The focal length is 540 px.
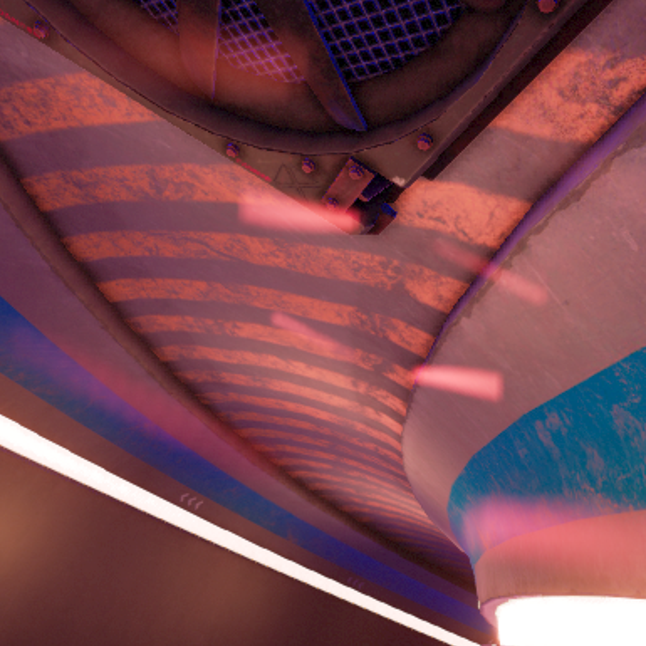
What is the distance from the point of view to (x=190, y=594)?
25.9m

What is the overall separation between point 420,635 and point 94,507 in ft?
85.1

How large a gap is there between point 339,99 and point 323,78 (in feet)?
0.77

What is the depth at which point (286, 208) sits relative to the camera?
27.8ft

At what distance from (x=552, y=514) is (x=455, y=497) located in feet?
16.5

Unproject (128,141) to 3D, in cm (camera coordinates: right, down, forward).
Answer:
(-293, -280, 862)

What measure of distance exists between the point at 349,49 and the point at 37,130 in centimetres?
626

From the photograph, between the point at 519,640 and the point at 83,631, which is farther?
the point at 83,631

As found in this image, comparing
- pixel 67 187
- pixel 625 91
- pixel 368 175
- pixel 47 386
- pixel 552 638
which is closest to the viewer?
pixel 625 91

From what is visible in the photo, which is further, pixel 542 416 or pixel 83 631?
pixel 83 631

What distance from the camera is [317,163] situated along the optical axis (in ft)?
18.1

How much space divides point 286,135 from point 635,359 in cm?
432

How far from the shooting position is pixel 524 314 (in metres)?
6.07

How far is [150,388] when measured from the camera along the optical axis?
17694 millimetres

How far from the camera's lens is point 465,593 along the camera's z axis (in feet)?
117

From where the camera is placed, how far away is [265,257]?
10.1 metres

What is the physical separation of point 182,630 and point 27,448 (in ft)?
41.8

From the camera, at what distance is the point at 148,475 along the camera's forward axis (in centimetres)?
2215

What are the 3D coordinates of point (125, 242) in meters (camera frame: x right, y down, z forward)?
(-3.99, -1.68, 11.62)

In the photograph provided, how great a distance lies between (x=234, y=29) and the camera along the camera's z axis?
17.6 ft

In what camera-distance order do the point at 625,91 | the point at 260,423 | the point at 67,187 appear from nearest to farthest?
the point at 625,91
the point at 67,187
the point at 260,423

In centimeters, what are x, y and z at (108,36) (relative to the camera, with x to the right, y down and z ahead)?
(-218, -297, 579)
